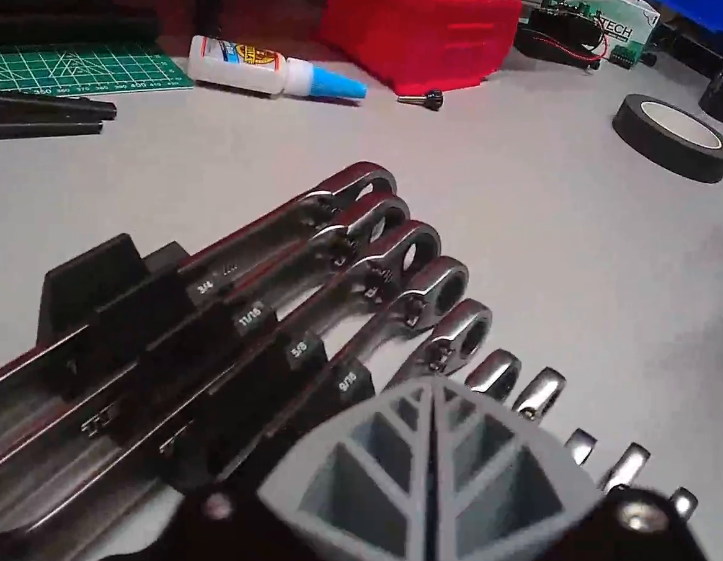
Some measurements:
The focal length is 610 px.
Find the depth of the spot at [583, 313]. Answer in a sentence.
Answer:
The camera is separated from the spot at [583, 313] by 28.1 centimeters.
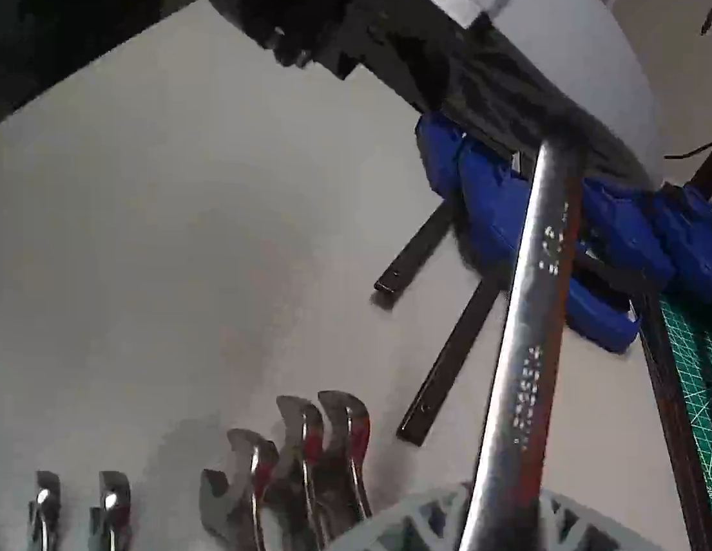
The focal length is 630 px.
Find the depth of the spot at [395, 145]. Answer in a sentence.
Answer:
The camera is separated from the spot at [395, 145] by 49.3 centimeters.
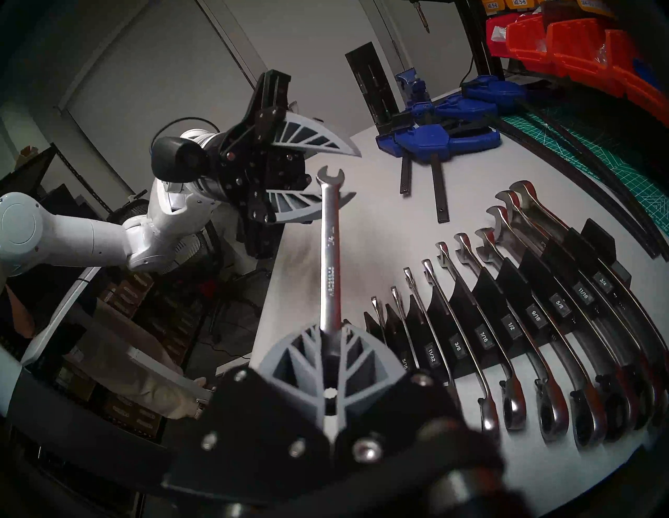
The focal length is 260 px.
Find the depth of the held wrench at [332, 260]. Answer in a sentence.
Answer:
The camera is separated from the held wrench at [332, 260] by 12.8 centimeters.
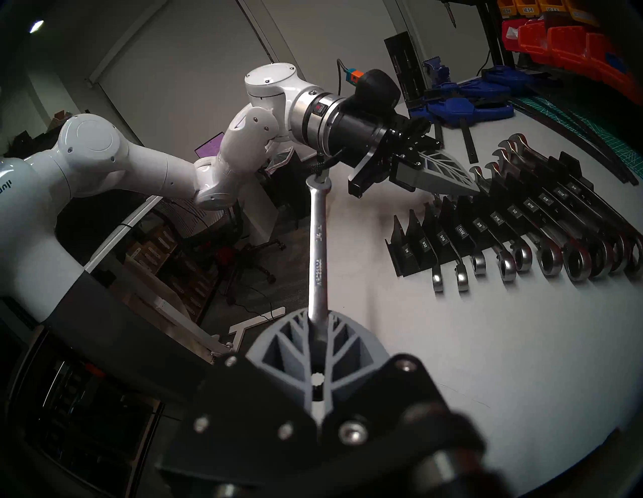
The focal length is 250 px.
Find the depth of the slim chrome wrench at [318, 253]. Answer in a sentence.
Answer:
The camera is separated from the slim chrome wrench at [318, 253] by 13.4 centimeters.
